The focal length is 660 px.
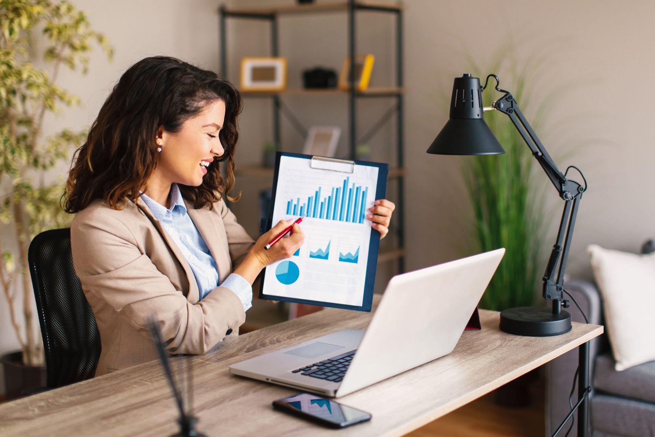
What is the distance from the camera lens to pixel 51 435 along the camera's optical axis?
1.04 m

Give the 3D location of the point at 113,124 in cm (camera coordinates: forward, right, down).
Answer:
(154, -50, -22)

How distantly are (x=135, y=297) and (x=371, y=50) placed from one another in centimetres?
260

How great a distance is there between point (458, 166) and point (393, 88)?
1.71 ft

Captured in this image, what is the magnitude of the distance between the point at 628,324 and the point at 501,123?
1.05 metres

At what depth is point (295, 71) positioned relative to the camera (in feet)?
13.0

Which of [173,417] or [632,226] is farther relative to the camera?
[632,226]

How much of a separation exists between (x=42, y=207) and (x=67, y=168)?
510 mm

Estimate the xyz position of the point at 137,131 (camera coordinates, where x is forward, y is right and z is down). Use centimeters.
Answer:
(152, -44, -20)

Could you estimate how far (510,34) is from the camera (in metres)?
3.18

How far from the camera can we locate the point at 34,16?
272cm

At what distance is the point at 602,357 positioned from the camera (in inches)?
95.1

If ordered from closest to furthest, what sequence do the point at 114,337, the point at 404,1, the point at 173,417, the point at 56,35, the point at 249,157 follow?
1. the point at 173,417
2. the point at 114,337
3. the point at 56,35
4. the point at 404,1
5. the point at 249,157

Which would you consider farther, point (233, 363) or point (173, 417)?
point (233, 363)

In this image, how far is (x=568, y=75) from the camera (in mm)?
3020

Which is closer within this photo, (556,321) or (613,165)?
(556,321)

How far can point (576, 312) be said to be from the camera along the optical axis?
243 centimetres

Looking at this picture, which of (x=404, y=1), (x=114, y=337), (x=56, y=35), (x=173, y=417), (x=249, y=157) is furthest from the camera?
(x=249, y=157)

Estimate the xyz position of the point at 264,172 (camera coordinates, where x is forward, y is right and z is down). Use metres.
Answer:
(3.62, -0.35, -0.25)

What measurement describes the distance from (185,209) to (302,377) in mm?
658

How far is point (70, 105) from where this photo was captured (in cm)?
289

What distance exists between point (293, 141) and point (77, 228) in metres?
2.63

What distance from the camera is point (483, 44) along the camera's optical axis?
3.26 metres
